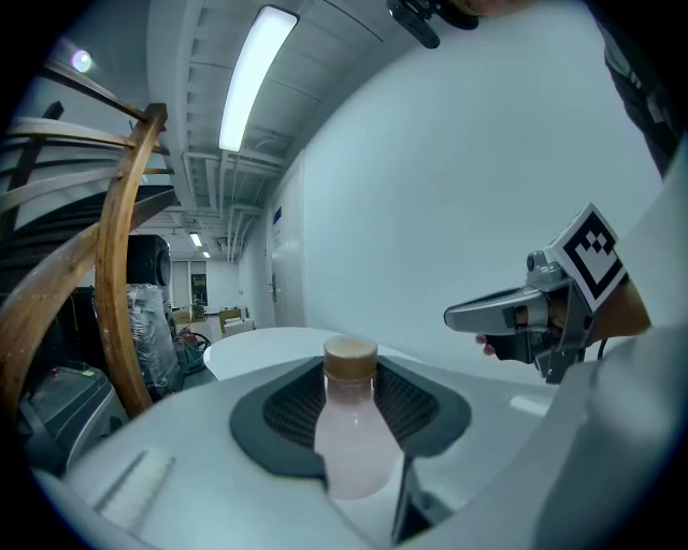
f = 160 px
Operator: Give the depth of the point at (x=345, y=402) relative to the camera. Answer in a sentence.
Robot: The estimated depth of the point at (x=345, y=402) from the camera is 9 cm.
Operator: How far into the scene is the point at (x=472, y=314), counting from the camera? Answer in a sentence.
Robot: The image puts the point at (x=472, y=314) at a depth of 14 cm.
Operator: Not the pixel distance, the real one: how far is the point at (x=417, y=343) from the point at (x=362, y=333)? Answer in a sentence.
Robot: From the point at (x=417, y=343) to the point at (x=362, y=333) it is 26 cm.
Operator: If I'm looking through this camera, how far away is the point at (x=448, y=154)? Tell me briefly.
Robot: The scene depth at the point at (x=448, y=154) is 38 cm.
